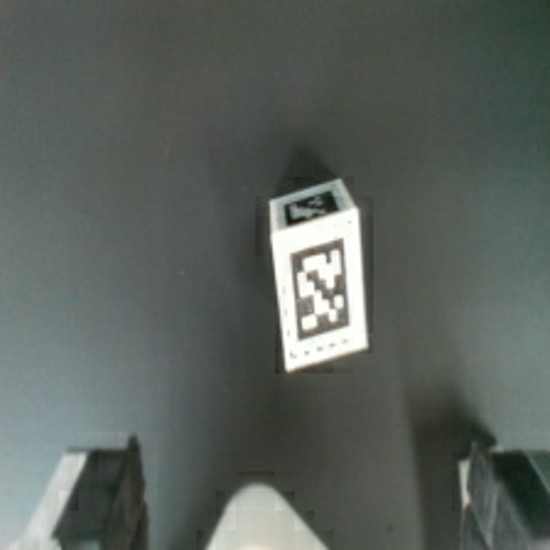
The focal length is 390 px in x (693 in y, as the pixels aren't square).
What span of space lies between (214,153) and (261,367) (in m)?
0.058

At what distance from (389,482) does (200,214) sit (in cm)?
11.6

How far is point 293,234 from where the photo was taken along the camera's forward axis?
0.136m

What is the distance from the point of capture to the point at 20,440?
17.9cm

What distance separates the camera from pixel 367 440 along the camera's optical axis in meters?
0.187

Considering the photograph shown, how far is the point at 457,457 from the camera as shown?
0.624 ft

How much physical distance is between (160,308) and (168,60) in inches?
2.33

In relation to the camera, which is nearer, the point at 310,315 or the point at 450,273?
the point at 310,315

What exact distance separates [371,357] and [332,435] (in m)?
0.029

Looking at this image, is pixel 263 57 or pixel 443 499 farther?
pixel 443 499

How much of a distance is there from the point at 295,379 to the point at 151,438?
0.228 ft

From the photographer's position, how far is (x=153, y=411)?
17.9cm

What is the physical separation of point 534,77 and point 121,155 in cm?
17.1

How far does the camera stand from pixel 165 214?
0.164 m

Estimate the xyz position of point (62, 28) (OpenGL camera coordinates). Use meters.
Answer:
(-0.083, 0.052, -0.149)

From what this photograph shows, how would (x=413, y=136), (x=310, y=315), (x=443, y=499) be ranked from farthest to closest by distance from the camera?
(x=443, y=499) → (x=413, y=136) → (x=310, y=315)

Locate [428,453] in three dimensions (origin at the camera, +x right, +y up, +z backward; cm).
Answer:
(7.3, -5.0, -18.9)

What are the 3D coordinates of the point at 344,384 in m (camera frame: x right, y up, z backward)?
(0.031, -0.030, -0.181)

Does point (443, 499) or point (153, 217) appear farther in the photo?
point (443, 499)

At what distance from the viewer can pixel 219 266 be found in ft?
0.553

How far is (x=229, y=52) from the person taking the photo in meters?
0.154

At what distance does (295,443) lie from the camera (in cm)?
18.6

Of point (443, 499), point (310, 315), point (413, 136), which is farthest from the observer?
point (443, 499)
